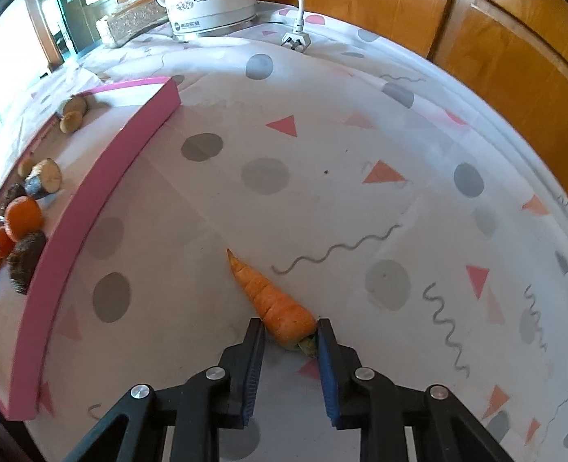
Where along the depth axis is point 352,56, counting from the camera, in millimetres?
255 mm
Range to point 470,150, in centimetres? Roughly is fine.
16 cm
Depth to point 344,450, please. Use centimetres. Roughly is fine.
9 cm
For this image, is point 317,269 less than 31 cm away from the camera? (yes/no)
yes
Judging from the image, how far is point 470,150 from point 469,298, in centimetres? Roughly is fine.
12 cm
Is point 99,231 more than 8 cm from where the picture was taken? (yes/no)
yes
